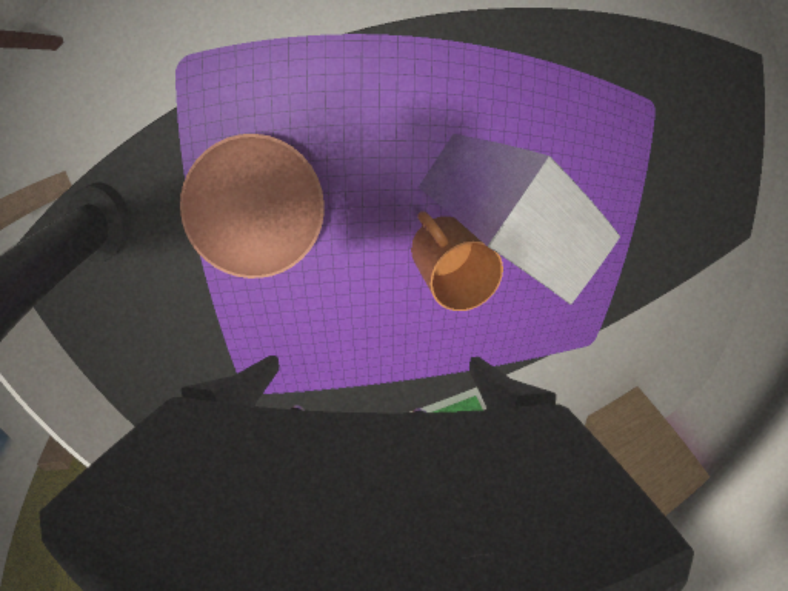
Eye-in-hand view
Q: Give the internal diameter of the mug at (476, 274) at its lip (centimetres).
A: 7.1 cm
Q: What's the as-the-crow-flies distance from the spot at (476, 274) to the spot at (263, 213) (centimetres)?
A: 23.5 cm
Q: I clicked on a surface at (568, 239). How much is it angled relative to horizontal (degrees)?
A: 0°
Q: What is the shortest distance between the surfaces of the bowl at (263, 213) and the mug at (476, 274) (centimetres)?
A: 8.9 cm
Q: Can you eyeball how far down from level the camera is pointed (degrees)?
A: 57°
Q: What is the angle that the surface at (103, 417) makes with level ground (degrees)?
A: 90°
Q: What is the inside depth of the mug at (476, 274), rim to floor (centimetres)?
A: 7.4 cm
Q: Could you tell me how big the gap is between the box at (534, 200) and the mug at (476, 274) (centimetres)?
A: 0.5 cm
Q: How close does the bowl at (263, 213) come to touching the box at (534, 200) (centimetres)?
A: 9.6 cm
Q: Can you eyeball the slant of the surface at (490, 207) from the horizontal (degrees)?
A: 90°
